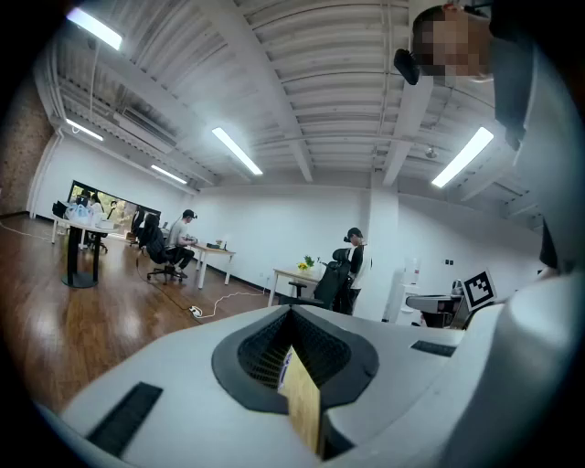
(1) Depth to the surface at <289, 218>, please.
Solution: 3.21 metres
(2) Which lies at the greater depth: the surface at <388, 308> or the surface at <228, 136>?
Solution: The surface at <388, 308>
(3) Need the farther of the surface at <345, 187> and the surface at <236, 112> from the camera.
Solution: The surface at <345, 187>
